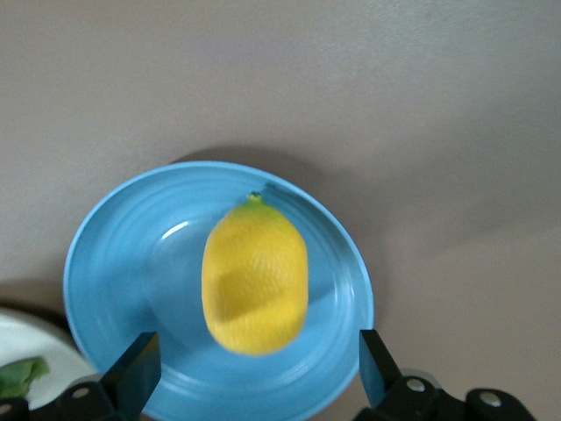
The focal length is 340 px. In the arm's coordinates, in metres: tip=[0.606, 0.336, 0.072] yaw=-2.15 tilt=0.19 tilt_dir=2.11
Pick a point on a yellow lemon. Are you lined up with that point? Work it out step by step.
Yellow lemon: at (256, 277)
Going straight down, the gripper lands at: (263, 319)
Offset right in the image ~ -0.003 m
Offset up in the image ~ 0.022 m
Image right, in the arm's axes = (cos(yaw), sin(yaw)) = (cos(-2.15), sin(-2.15)) = (-0.547, -0.837)
Image up, in the arm's axes = (-sin(yaw), cos(yaw)) = (0.837, -0.547)
Move = offset right * image right + offset up * image up = -0.003 * (-0.547, -0.837) + 0.022 * (0.837, -0.547) = (0.020, -0.010) m
New position = tip + move = (0.606, 0.336) + (0.020, -0.010) = (0.626, 0.326) m
Length of the move = sqrt(0.020**2 + (-0.010)**2) = 0.022 m
Lined up (within 0.02 m)? 0.022 >= 0.02, so no
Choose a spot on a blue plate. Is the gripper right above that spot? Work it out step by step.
Blue plate: at (113, 254)
Going straight down, the gripper lands at: (263, 319)
Offset right in the image ~ -0.108 m
Offset up in the image ~ 0.013 m
Image right, in the arm's axes = (cos(yaw), sin(yaw)) = (cos(-2.15), sin(-2.15)) = (-0.547, -0.837)
Image up, in the arm's axes = (-sin(yaw), cos(yaw)) = (0.837, -0.547)
Move = offset right * image right + offset up * image up = -0.108 * (-0.547, -0.837) + 0.013 * (0.837, -0.547) = (0.070, 0.083) m
New position = tip + move = (0.606, 0.336) + (0.070, 0.083) = (0.676, 0.419) m
Length of the move = sqrt(0.070**2 + 0.083**2) = 0.109 m
Lined up (within 0.02 m)? 0.109 >= 0.02, so no
